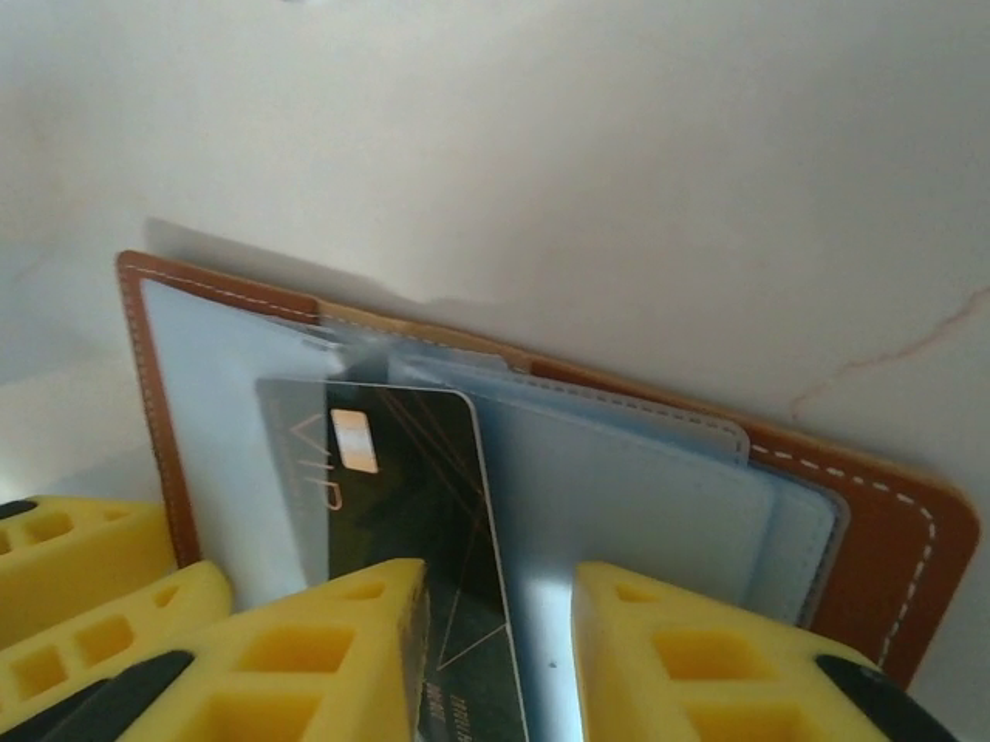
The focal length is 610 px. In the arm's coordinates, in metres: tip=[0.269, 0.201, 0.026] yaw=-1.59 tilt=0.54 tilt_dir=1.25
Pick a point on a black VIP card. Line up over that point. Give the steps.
Black VIP card: pixel (379, 462)
Where the gripper would land: (521, 564)
Offset right in the image ≈ -0.025 m
Offset up in the image ≈ 0.015 m
Image right, in the arm's axes = (cos(yaw), sin(yaw)) = (cos(-1.59), sin(-1.59)) = (-0.019, -1.000)
Image up, in the arm's axes = (-sin(yaw), cos(yaw)) = (1.000, -0.019)
Move = offset right × image right + offset up × image up = -0.025 × (-0.019, -1.000) + 0.015 × (1.000, -0.019) = (0.015, 0.025) m
New position = tip + move = (0.269, 0.201) + (0.015, 0.025) = (0.284, 0.226) m
Length of the move = √(0.015² + 0.025²) = 0.029 m
Lined up before moving (within 0.02 m)? 0.029 ≥ 0.02, so no
